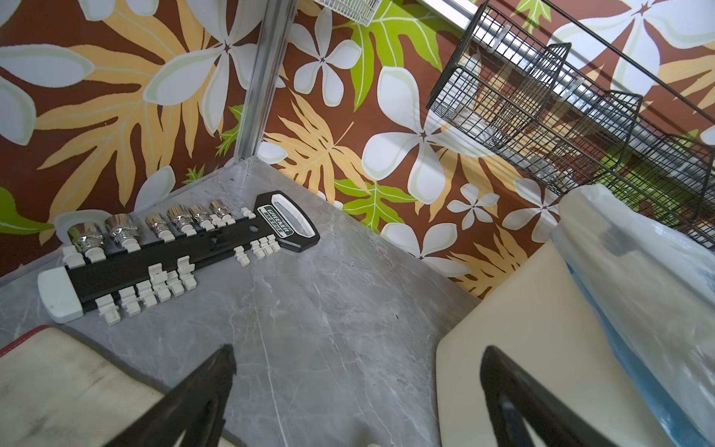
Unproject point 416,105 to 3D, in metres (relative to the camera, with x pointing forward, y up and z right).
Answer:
(0.462, 0.199, 0.111)

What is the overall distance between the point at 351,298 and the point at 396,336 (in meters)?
0.091

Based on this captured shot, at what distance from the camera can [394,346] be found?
0.384 m

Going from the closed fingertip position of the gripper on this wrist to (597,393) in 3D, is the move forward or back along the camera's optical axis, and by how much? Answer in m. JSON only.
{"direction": "forward", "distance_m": 0.095}

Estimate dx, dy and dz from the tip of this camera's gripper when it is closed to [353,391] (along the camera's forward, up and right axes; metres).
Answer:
(0.215, -0.148, -0.003)

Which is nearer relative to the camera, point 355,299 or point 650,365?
point 650,365

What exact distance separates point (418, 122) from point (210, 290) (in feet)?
1.401

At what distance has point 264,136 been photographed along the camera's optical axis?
1.866 feet

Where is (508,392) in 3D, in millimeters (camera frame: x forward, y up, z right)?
(79, -51, 48)

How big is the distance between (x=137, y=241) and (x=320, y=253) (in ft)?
0.816

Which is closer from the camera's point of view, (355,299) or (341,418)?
(341,418)

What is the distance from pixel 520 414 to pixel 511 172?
494 millimetres

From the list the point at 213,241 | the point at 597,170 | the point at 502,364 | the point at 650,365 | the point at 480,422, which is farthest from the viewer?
the point at 597,170

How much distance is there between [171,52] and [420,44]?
36.1 centimetres

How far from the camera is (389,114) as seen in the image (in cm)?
48.1

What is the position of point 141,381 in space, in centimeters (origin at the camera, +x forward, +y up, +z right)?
(22.8, -13.8, -19.7)

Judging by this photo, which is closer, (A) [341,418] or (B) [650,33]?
(A) [341,418]

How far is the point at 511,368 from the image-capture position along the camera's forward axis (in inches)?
3.12

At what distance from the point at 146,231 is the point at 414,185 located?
0.456 meters

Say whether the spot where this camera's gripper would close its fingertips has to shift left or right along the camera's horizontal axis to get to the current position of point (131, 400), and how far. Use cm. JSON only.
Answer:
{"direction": "left", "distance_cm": 18.5}

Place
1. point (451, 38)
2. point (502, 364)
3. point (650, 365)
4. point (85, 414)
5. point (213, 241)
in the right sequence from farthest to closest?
1. point (451, 38)
2. point (213, 241)
3. point (85, 414)
4. point (650, 365)
5. point (502, 364)

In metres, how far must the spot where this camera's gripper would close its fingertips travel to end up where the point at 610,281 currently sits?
0.216

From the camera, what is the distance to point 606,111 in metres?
0.370

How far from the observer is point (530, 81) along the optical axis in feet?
1.261

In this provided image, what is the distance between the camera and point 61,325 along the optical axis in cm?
22.9

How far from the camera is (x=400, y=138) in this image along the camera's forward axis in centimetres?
49.7

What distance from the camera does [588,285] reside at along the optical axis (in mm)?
212
